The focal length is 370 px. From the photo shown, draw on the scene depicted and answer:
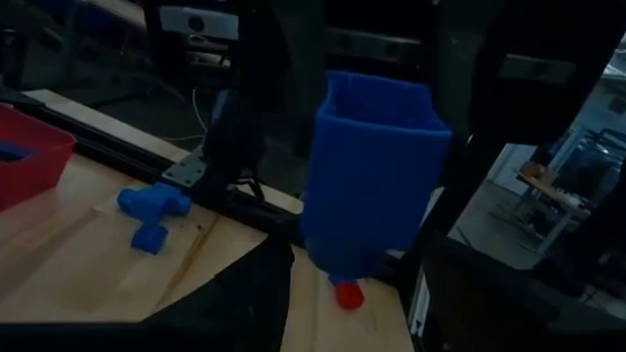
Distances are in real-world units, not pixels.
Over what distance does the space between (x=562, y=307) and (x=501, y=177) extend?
18.752 feet

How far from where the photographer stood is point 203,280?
452 mm

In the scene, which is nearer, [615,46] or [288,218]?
[615,46]

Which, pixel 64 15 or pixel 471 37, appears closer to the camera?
pixel 471 37

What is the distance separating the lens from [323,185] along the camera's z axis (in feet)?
0.29

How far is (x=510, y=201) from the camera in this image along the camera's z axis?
495.4 cm

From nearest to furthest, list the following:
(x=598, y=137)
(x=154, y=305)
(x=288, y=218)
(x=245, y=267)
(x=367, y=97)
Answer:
(x=245, y=267)
(x=367, y=97)
(x=154, y=305)
(x=288, y=218)
(x=598, y=137)

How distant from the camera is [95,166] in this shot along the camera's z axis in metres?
0.57

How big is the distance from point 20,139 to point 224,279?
0.56 metres

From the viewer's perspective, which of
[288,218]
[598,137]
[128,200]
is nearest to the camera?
[128,200]

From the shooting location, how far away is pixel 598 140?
446.4cm

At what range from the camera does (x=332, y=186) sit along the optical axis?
3.47 inches

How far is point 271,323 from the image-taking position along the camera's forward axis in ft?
0.27

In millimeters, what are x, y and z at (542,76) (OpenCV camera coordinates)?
(96, -42, 148)

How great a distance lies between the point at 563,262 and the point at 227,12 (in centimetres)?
75.5

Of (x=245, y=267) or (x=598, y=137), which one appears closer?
(x=245, y=267)

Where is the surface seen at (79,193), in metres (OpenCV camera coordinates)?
(-0.314, 0.024, 0.501)

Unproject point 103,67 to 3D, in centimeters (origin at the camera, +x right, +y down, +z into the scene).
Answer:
(-192.2, -99.9, 344.4)

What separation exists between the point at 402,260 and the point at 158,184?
0.42 m

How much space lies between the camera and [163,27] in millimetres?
154

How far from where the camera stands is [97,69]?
11.082 ft

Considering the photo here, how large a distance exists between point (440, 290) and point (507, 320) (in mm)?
28

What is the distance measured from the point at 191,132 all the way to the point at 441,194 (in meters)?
2.70
